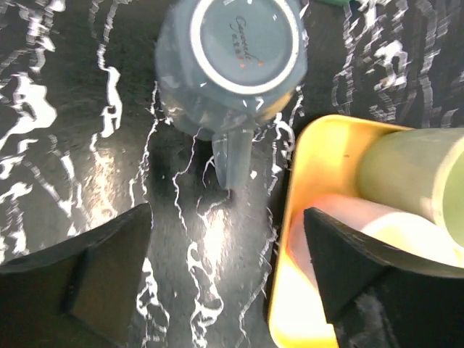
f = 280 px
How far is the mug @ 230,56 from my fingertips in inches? 3.0
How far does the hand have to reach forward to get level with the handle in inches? 1.4
